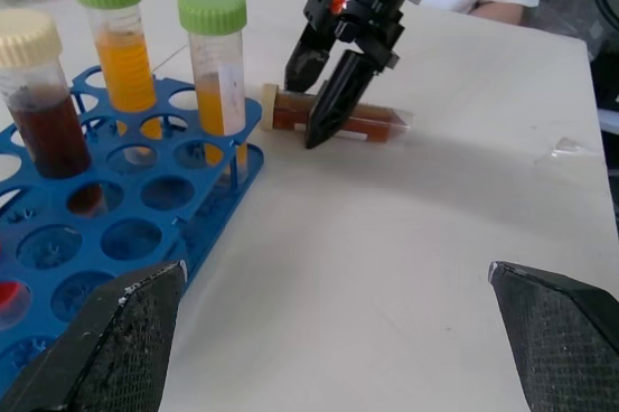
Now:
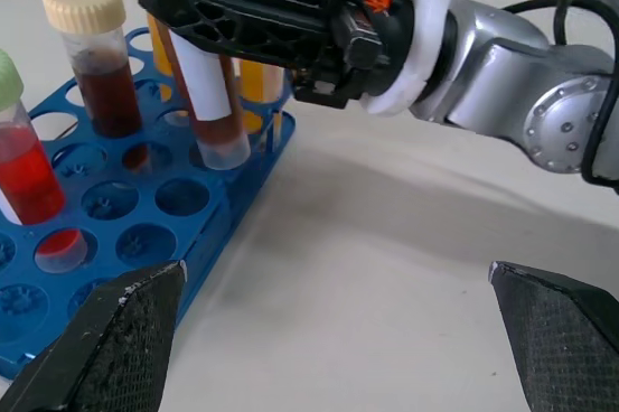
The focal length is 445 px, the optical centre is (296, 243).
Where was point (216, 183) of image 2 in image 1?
[170, 222]
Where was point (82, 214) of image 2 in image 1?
[16, 264]
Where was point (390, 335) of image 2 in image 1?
[371, 383]
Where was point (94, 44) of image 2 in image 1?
[27, 78]
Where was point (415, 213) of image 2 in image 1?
[394, 244]
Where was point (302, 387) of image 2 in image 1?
out of view
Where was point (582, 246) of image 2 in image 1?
[576, 271]
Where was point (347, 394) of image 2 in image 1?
out of view
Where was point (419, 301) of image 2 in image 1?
[402, 342]
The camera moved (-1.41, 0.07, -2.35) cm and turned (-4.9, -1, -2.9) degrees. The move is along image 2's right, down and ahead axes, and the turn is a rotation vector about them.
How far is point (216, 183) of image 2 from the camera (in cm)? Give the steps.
Same point in image 1: (170, 222)
Lens distortion: small
Corrected for the turn = (170, 222) rotated by (4.9, 1, 2.9) degrees = (180, 178)
Parallax in x = 180 - 216 = -36 px
Pixels from centre = 180 - 296 = -116 px
Depth = (focal length * move right - pixels from centre * move ahead) / parallax = (445 * (-1.41) - (-116) * (-2.35)) / (-36) = (-627.45 - 272.6) / (-36) = -900.05 / (-36) = 25.0 cm
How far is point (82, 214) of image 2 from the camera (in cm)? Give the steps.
Same point in image 1: (16, 264)
Lens distortion: small
Corrected for the turn = (16, 264) rotated by (4.9, 1, 2.9) degrees = (27, 212)
Parallax in x = 27 - 82 = -55 px
Pixels from centre = 27 - 296 = -269 px
Depth = (focal length * move right - pixels from centre * move ahead) / parallax = (445 * (-1.41) - (-269) * (-2.35)) / (-55) = (-627.45 - 632.15) / (-55) = -1259.6 / (-55) = 22.9 cm
